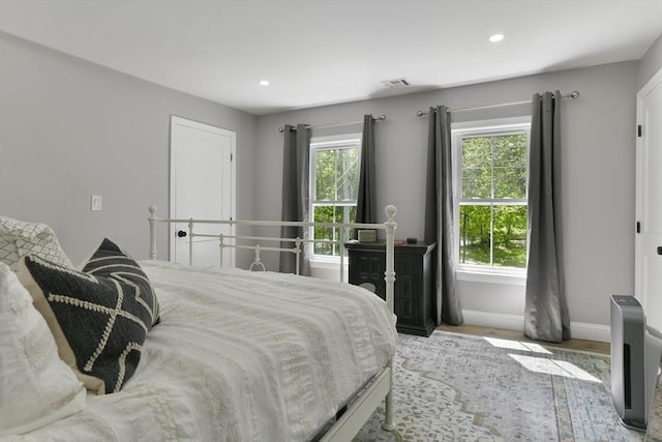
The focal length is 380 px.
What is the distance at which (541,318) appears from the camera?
11.0 feet

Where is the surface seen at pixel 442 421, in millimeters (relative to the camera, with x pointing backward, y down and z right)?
(-2064, 1081, 599)

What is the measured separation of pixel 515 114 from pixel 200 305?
3.33 m

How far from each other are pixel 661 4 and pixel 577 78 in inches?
41.5

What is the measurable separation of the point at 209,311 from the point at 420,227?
2949mm

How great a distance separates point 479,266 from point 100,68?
390cm

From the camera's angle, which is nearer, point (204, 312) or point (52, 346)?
point (52, 346)

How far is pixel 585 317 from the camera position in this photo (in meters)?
3.36

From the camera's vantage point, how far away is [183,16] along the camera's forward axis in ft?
8.05

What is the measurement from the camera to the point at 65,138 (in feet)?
9.91

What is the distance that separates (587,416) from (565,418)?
0.44 feet

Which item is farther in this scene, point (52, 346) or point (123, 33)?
point (123, 33)

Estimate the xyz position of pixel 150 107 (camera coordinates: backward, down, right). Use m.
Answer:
(-3.66, -1.09, -1.73)

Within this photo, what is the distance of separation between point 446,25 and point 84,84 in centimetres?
286

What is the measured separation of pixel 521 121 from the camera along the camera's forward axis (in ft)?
11.7

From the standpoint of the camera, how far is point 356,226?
6.49 ft

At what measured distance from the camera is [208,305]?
1.49 m

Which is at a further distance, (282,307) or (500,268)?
(500,268)

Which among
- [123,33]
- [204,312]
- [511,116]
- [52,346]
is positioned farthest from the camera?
[511,116]

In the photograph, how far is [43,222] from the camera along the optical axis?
2879 millimetres

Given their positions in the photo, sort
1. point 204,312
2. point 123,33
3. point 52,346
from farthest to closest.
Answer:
point 123,33, point 204,312, point 52,346

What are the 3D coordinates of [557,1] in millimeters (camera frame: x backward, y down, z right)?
(-2279, -1304, 1344)

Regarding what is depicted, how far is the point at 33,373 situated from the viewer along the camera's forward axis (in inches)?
26.9
